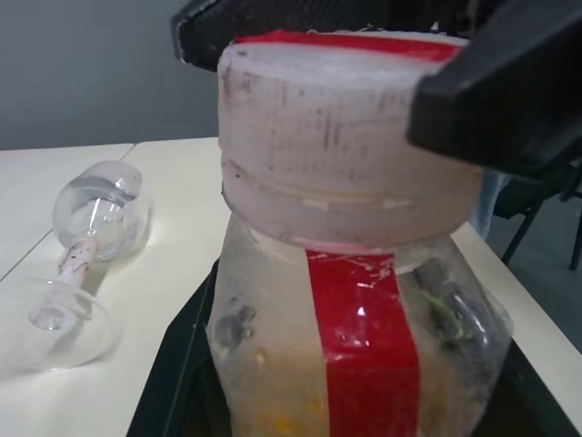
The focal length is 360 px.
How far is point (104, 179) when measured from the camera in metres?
0.29

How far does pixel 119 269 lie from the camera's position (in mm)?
294

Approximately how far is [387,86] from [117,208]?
285 millimetres

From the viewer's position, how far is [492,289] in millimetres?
272

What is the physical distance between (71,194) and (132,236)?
55mm

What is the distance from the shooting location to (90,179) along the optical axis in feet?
0.94

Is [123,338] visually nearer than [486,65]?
No

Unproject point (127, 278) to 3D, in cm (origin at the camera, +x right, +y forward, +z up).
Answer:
(-13.1, 28.5, -4.3)

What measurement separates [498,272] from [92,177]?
1.114ft

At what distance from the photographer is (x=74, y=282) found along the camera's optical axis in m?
0.22

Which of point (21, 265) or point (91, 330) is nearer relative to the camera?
point (91, 330)

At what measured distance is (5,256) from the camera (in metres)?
0.32

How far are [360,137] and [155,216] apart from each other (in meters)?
0.34

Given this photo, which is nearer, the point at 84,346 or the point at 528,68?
the point at 528,68

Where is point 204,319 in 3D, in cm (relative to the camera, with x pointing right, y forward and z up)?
(-1.6, 6.5, -1.7)

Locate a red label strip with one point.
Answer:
(360,338)

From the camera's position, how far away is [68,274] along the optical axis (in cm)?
22.6

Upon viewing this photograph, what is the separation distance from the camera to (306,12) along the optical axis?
0.07 meters
